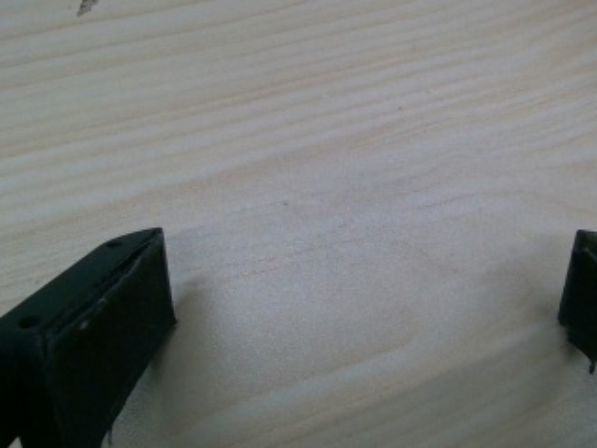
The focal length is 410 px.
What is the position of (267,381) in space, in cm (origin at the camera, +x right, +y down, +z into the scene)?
(-0.7, 3.7, 9.6)

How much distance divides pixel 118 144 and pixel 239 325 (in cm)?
6.9

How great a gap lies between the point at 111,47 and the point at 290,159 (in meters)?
0.079

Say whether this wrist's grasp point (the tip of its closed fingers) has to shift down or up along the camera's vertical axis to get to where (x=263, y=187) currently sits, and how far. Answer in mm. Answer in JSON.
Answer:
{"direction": "up", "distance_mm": 18}

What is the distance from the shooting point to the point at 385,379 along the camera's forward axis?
0.307 feet

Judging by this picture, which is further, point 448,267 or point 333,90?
point 333,90

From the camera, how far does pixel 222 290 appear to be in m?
0.106

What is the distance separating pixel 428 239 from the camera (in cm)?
10.8

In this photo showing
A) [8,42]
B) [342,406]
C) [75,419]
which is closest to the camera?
[75,419]

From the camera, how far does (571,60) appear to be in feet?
0.431

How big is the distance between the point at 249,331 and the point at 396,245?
4.4 cm

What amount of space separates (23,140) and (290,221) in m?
0.087

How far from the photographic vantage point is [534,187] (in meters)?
0.112

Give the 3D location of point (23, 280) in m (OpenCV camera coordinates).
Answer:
(-0.071, 0.015, 0.111)

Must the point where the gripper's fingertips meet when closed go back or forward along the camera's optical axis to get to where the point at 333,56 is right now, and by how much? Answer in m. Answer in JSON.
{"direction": "forward", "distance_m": 0.026}

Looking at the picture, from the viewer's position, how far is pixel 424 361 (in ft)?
0.311

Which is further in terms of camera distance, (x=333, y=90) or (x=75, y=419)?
(x=333, y=90)

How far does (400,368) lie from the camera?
9.4 centimetres

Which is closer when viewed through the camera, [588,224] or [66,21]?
[588,224]

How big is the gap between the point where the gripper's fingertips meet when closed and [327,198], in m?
0.018

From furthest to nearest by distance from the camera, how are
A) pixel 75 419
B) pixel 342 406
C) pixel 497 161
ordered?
pixel 497 161, pixel 342 406, pixel 75 419

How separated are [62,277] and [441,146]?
0.333 ft

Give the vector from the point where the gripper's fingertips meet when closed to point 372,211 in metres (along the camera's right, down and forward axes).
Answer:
(0.003, -0.011, 0.000)

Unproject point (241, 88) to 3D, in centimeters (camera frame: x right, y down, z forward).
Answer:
(-1.8, -4.4, 13.4)

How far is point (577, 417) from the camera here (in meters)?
0.087

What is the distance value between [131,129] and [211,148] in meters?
0.027

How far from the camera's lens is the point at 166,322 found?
9.6cm
